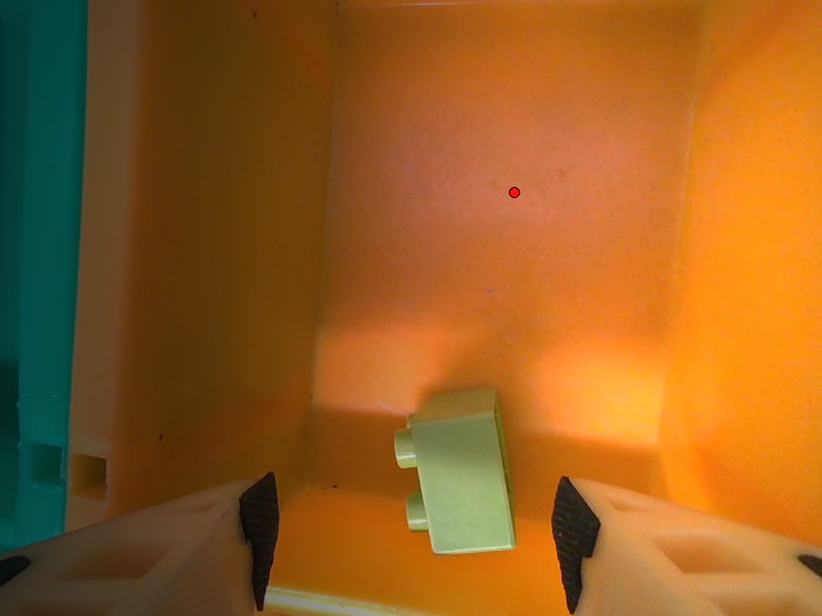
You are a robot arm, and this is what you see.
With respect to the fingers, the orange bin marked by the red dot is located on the right.
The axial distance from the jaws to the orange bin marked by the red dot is 7.3 centimeters.
